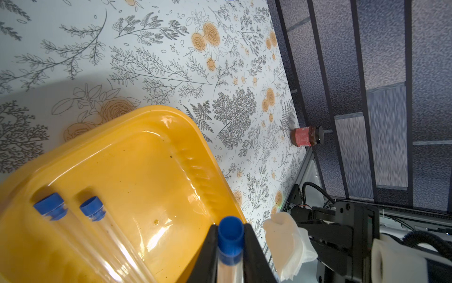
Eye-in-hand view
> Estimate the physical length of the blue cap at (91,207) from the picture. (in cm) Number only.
2.2
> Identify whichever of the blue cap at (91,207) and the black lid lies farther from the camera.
black lid
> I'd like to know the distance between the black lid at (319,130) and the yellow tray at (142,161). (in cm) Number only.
45.9
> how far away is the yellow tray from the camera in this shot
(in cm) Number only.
19.7
